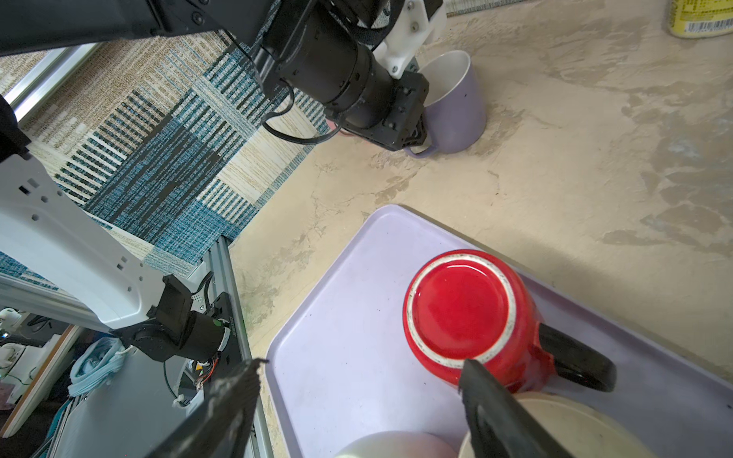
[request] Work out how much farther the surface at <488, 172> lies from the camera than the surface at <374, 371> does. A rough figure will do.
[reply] 48 mm
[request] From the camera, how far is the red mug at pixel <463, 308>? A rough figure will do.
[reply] 172 mm
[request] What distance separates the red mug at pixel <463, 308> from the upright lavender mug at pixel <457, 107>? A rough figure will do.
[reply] 230 mm
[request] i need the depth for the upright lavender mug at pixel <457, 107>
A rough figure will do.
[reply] 309 mm
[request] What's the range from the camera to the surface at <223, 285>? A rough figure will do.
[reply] 544 mm
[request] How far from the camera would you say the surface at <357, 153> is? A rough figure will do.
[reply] 513 mm
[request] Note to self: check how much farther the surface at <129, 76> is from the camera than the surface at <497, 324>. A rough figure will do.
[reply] 330 mm
